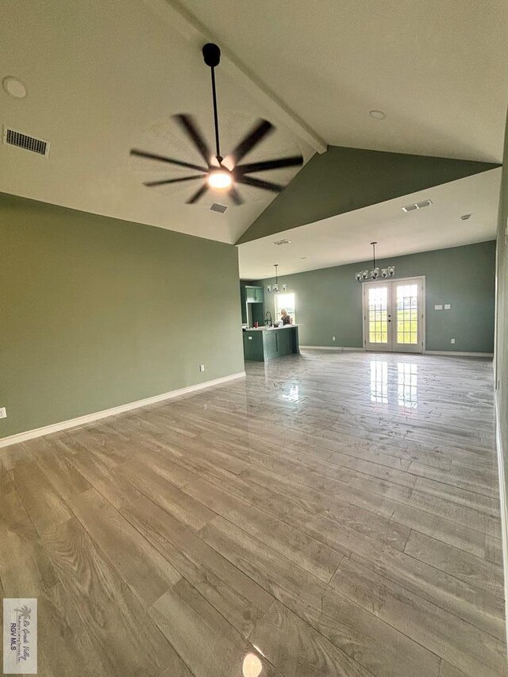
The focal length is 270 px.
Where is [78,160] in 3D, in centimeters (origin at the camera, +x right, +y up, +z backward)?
(-196, 199, -298)

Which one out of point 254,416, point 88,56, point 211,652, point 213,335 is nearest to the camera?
point 211,652

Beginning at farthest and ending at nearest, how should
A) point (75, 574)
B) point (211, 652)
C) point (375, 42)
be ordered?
1. point (375, 42)
2. point (75, 574)
3. point (211, 652)

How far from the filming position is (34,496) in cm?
205

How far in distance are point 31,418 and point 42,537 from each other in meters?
2.09

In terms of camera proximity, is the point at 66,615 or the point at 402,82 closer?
the point at 66,615

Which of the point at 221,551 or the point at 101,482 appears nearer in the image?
the point at 221,551

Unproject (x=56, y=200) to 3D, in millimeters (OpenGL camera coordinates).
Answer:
(-2450, 1716, -3301)

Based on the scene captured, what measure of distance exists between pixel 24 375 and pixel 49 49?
310cm

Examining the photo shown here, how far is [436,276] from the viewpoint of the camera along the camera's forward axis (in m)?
7.04

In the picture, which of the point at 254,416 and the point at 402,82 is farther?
the point at 254,416

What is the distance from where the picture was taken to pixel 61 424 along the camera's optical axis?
3393 mm

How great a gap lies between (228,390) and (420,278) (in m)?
6.19

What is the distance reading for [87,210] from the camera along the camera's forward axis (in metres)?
3.60

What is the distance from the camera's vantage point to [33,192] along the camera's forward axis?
3104mm

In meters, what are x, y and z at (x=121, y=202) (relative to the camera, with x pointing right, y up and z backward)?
(-1.85, 1.89, -3.70)

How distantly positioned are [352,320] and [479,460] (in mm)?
6794

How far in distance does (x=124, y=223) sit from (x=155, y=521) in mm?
3925

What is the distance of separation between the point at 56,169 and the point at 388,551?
4483 mm

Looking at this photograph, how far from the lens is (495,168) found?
116 inches

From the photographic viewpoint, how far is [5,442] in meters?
3.02

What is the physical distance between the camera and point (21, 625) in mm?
1146

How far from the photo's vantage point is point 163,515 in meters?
1.76
